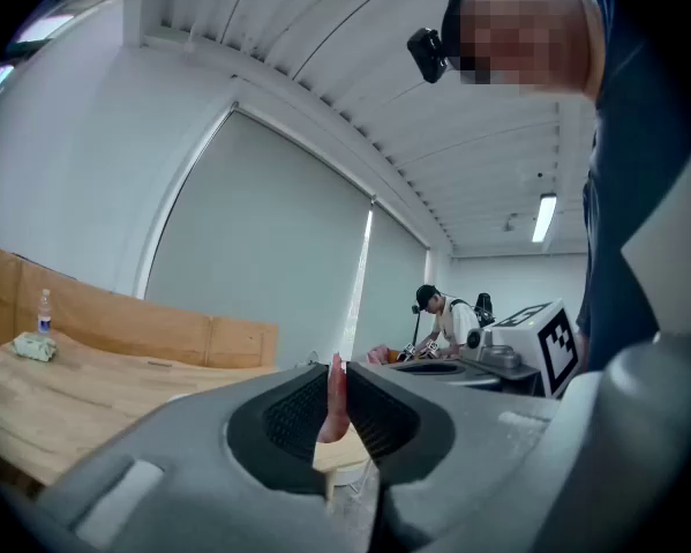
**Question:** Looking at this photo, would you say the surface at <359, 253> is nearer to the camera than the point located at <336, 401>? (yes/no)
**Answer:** no

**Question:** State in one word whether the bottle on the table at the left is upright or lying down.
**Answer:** Upright

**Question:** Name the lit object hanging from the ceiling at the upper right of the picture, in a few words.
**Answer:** A fluorescent-style ceiling light

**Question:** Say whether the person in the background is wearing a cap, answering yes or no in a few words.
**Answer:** Yes, a dark cap.

